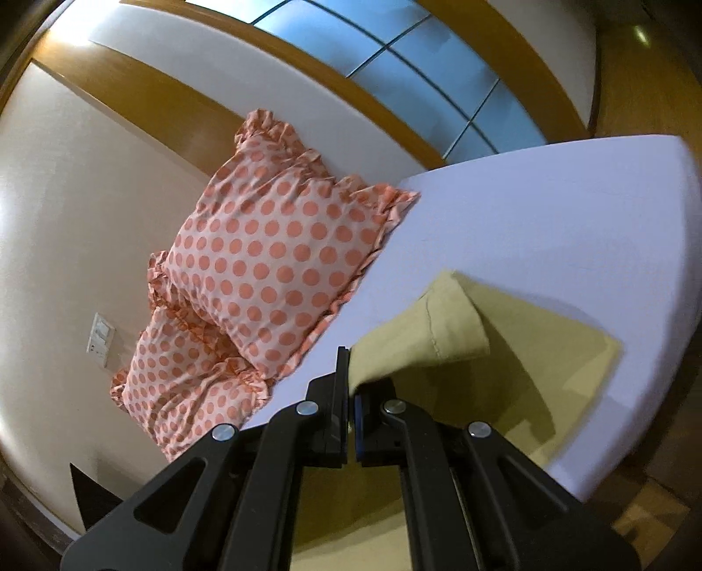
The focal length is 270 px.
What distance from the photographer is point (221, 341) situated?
0.616 m

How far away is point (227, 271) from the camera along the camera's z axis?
0.444m

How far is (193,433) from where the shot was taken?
19.65 inches

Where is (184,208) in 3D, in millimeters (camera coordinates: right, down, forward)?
(-406, -191, 551)

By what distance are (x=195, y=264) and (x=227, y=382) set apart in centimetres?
28.9

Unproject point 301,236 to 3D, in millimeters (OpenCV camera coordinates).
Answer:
(-80, -80, 427)

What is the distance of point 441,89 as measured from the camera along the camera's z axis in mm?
914

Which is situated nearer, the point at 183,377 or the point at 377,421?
the point at 377,421

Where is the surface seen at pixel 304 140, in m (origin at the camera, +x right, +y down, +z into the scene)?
(-0.111, -0.350, 0.575)

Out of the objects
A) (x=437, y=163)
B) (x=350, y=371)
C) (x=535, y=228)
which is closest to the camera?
(x=350, y=371)

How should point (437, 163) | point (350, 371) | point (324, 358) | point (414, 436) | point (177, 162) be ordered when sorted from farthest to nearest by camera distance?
point (437, 163), point (177, 162), point (324, 358), point (350, 371), point (414, 436)

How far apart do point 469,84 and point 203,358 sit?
4.946 feet

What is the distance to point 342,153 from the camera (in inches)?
23.72

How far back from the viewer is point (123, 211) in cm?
50.2

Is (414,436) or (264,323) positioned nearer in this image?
(414,436)

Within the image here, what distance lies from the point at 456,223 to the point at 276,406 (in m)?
0.395

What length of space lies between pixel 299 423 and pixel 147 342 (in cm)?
68.7

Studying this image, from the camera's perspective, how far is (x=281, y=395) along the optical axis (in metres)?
0.432

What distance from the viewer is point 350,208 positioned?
1.484ft

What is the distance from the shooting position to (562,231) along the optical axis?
0.155m

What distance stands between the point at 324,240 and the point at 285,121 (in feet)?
1.188

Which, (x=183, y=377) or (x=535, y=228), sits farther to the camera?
(x=183, y=377)

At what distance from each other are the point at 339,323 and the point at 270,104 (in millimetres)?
546
